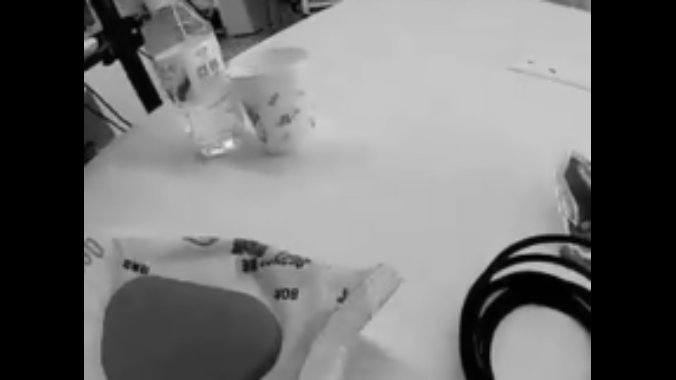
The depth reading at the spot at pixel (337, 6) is 84.8 centimeters.
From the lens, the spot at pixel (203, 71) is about 30.2 centimeters away.
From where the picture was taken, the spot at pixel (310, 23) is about 73.3 centimeters away.
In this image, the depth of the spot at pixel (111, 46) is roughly 51.3 centimeters.
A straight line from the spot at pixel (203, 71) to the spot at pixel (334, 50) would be 29.0 centimeters long.
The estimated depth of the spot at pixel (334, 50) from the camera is 54.7 centimeters.
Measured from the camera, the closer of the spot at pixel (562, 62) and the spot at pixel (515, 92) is the spot at pixel (515, 92).
